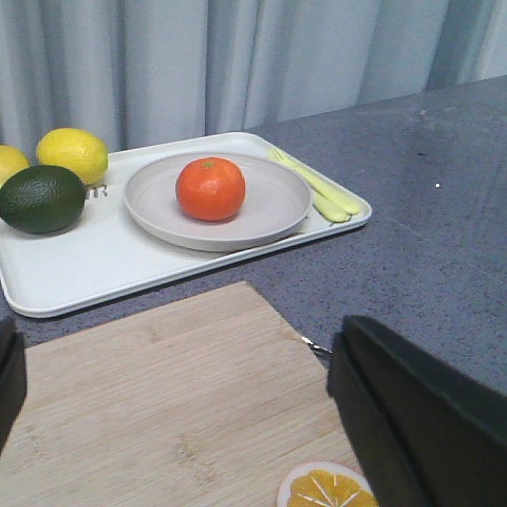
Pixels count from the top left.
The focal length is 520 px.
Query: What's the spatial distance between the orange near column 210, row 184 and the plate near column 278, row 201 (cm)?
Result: Approx. 11.0 cm
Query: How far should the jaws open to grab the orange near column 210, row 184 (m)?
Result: Approx. 0.069 m
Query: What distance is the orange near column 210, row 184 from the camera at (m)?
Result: Approx. 0.501 m
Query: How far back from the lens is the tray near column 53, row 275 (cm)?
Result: Approx. 45.5 cm
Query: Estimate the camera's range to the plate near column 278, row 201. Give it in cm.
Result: Approx. 57.6 cm
